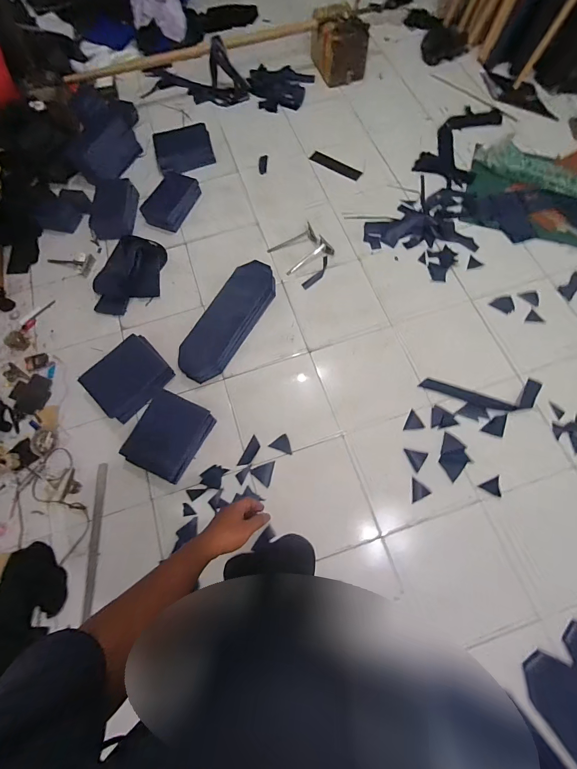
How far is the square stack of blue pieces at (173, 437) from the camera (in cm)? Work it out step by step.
Opposite edges: (192, 402), (147, 472)
Actual size ≈ 34.5 cm
Apparent size = √((192 − 147)² + (472 − 402)²) = 83 px
Focal length ≈ 340 px
Depth = focal length × actual size ÷ apparent size = 340 × 34.5 ÷ 83 = 141.3 cm
